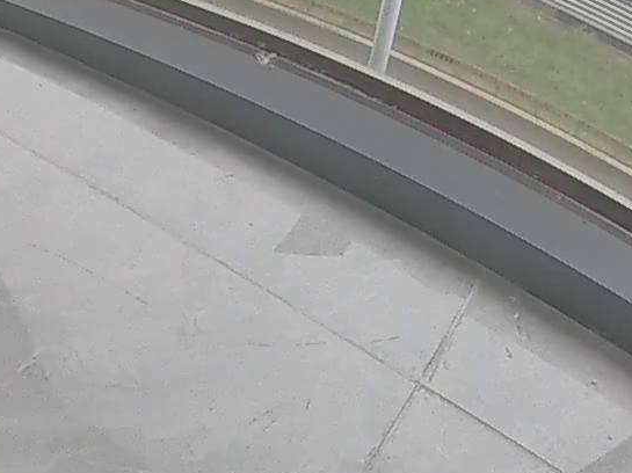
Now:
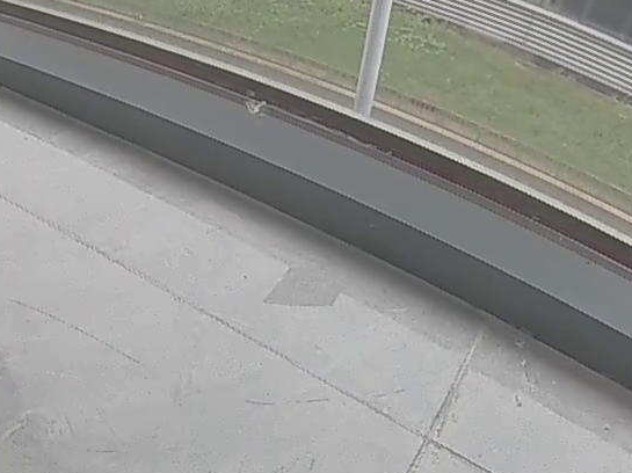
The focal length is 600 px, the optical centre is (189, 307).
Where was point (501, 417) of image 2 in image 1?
[491, 367]
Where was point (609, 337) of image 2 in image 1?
[600, 295]
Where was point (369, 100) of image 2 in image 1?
[385, 53]
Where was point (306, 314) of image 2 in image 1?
[308, 262]
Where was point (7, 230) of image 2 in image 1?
[22, 175]
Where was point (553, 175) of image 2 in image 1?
[554, 135]
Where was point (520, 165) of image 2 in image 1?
[522, 124]
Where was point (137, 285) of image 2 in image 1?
[147, 230]
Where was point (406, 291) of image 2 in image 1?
[406, 242]
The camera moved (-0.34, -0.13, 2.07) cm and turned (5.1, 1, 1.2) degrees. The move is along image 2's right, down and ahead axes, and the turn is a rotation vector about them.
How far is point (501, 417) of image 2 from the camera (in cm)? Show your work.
In image 1: (491, 367)
Lens distortion: too large to triangulate
Depth by eye ≈ 38.2 cm
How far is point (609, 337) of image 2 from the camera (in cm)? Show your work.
In image 1: (600, 295)
Lens distortion: too large to triangulate
Depth by eye ≈ 37.3 cm
